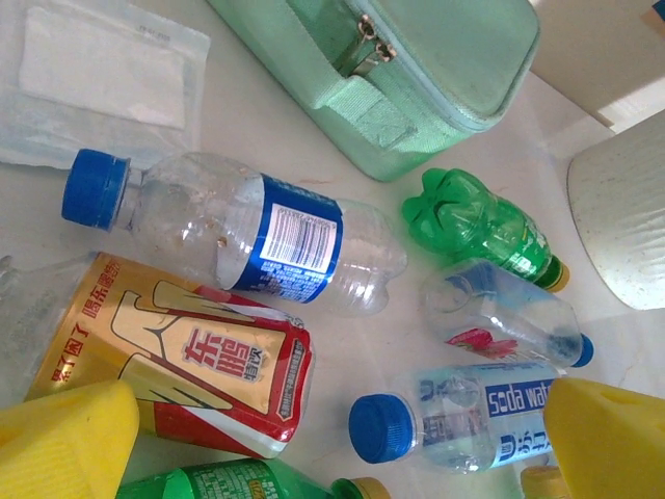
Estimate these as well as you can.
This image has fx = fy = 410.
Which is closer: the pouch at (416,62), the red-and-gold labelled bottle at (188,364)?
the red-and-gold labelled bottle
